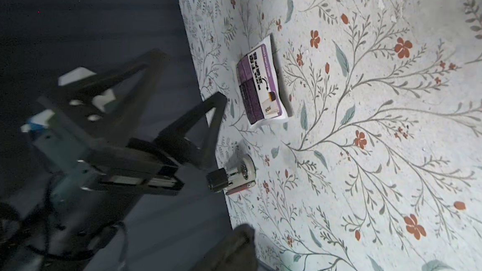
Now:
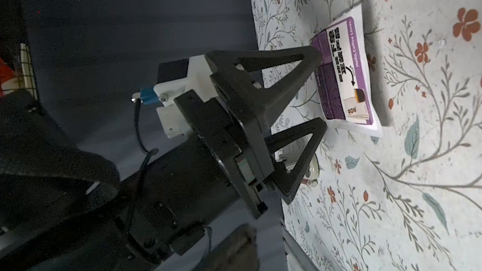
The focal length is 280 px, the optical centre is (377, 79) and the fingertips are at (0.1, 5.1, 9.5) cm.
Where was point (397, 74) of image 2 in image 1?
[290, 76]
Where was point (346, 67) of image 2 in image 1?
[262, 78]
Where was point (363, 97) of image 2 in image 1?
[274, 96]
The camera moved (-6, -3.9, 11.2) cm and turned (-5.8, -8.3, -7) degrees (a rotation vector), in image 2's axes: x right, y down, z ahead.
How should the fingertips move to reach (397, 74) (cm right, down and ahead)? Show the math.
In image 1: (290, 76)
Lens distortion: small
With the camera's turn undone = (290, 76) rotated by (5.8, 8.3, 7) degrees = (335, 40)
Disparity in x = 335 − 397 = -62 px
Pixels from centre = 335 − 377 = -42 px
Depth = (focal length × move right − pixels from centre × move ahead) / disparity = (280 × (-6) − (-42) × 11.2) / (-62) = (-1680 − (-470.4)) / (-62) = -1209.6 / (-62) = 19.5 cm
Right of the camera = (x − centre x) × depth / focal length = (397 − 377) × 19.5 / 280 = 1.4 cm
Down from the camera = (y − centre y) × depth / focal length = (74 − 79) × 19.5 / 280 = -0.3 cm
Offset = (right, down, depth) − fingertips = (1.4, -0.3, 19.5) − (0.1, 5.1, 9.5) = (1.3, -5.4, 10.0) cm
Between the fingers? no
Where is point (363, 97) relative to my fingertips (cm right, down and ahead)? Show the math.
In image 1: (274, 96)
Lens distortion: small
With the camera's turn undone = (274, 96) rotated by (5.8, 8.3, 7) degrees = (318, 58)
Disparity in x = 318 − 363 = -45 px
Pixels from centre = 318 − 377 = -59 px
Depth = (focal length × move right − pixels from centre × move ahead) / disparity = (280 × (-6) − (-59) × 11.2) / (-45) = (-1680 − (-660.8)) / (-45) = -1019.2 / (-45) = 22.6 cm
Right of the camera ≈ -1.1 cm
Down from the camera ≈ 1.3 cm
Offset = (right, down, depth) − fingertips = (-1.1, 1.3, 22.6) − (0.1, 5.1, 9.5) = (-1.2, -3.8, 13.1) cm
Between the fingers? no
